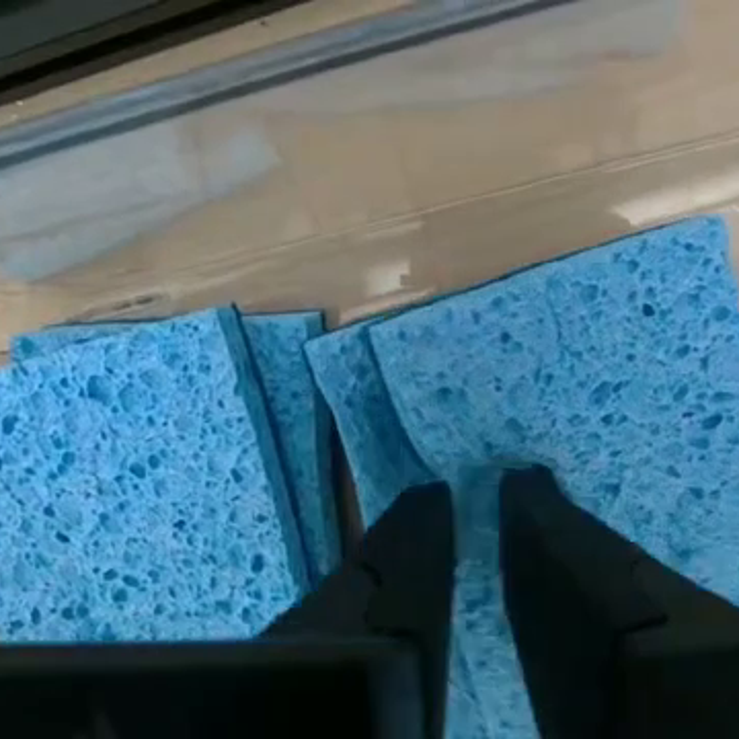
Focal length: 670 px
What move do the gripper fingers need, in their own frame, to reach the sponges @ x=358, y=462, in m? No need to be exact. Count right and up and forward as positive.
(-0.02, 0.00, 0.01)
